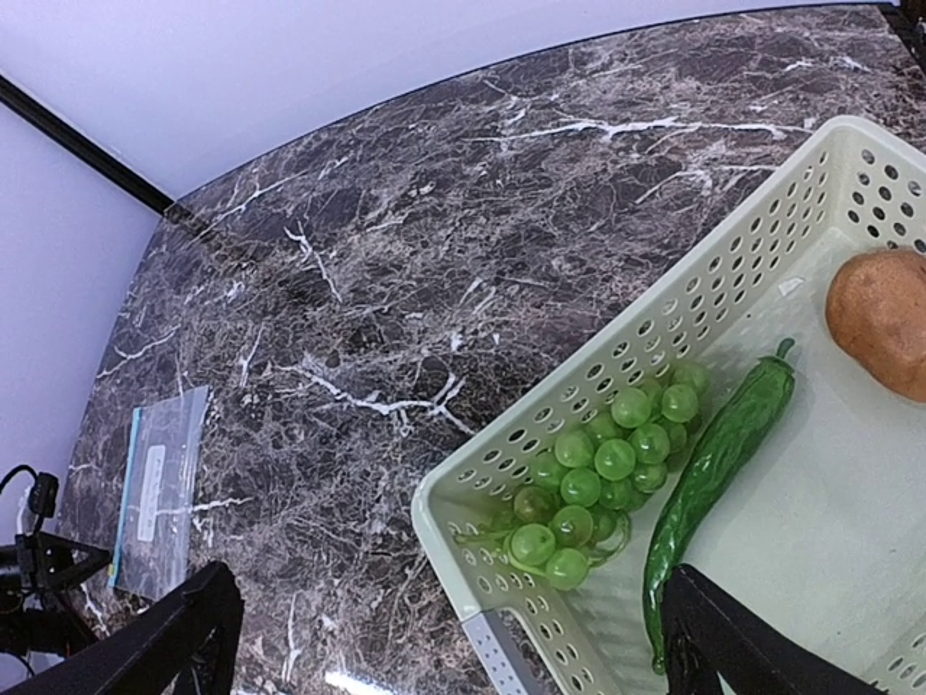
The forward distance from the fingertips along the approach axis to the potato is 4 inches.
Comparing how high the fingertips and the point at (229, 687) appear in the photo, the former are higher.
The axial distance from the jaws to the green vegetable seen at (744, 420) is 4 inches.
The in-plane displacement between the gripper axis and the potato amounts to 8 inches to the right and 1 inch up.
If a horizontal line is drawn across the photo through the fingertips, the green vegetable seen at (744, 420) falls above it.
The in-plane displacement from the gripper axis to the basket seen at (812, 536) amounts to 7 inches to the right and 3 inches down.
